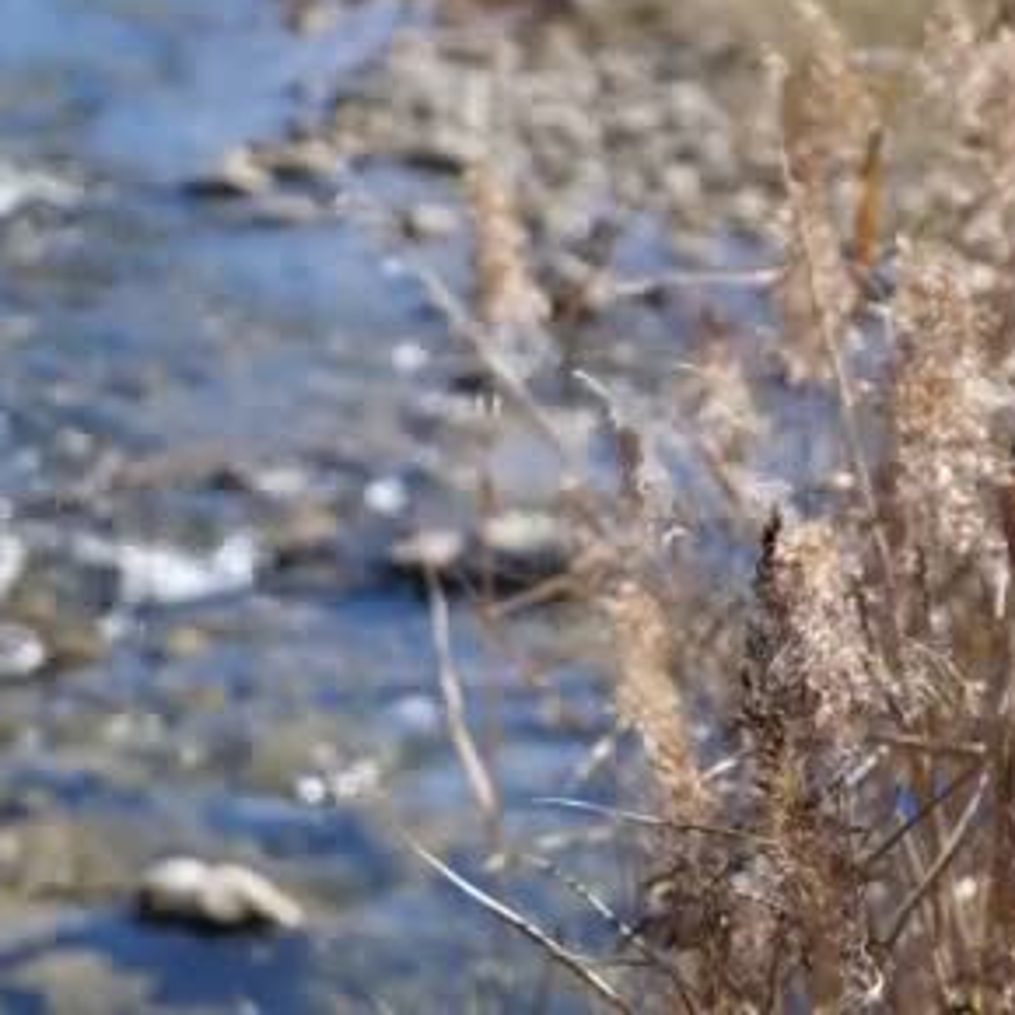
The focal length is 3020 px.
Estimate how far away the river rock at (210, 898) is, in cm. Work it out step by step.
Opposite edges: (136, 888), (305, 911)
Physical span ≈ 27.7 cm
Span in pixels = √((305 − 136)² + (911 − 888)²) = 171 px
Distance = focal length × physical span / span in pixels = 3020 × 27.7 / 171 = 489.2 cm
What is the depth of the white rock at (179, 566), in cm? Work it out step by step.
Opposite edges: (118, 576), (260, 562)
Physical span ≈ 30.8 cm
Span in pixels = √((260 − 118)² + (576 − 562)²) = 143 px
Distance = focal length × physical span / span in pixels = 3020 × 30.8 / 143 = 650.5 cm
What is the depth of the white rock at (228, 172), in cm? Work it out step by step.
Opposite edges: (183, 184), (275, 184)
Physical span ≈ 28.2 cm
Span in pixels = 275 − 183 = 92 px
Distance = focal length × physical span / span in pixels = 3020 × 28.2 / 92 = 925.7 cm
